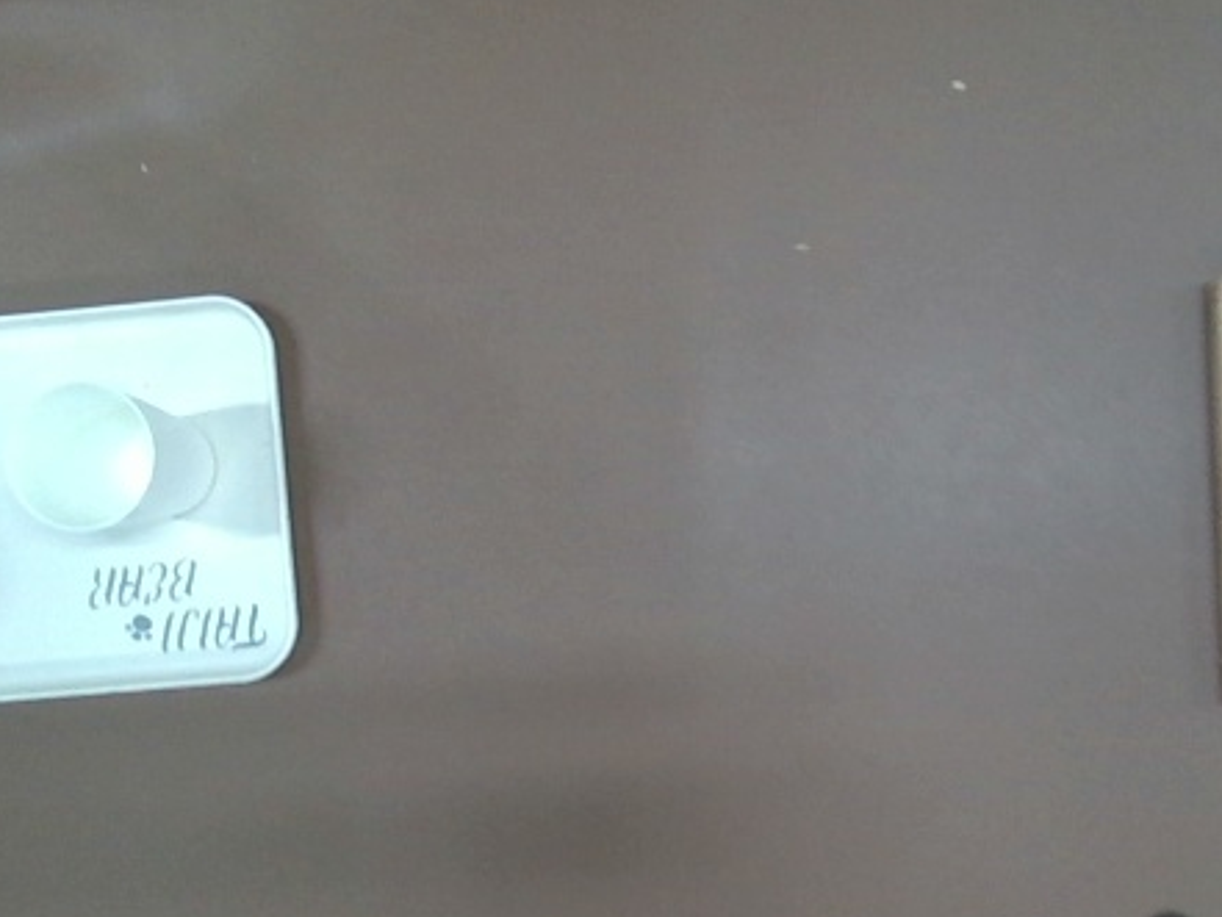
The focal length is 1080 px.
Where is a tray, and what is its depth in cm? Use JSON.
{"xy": [162, 649], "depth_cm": 61.8}
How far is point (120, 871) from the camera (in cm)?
62.2
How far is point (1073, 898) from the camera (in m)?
0.605
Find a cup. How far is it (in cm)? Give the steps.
Position in the image: (81, 458)
Edge pixels: (110, 389), (110, 527)
Size in pixels = 527 - 389 = 138 px
Physical size ~ 7.5 cm
Distance = focal length * physical size / size in pixels = 1080 * 7.5 / 138 = 58.7 cm
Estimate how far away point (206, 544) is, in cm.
61.8
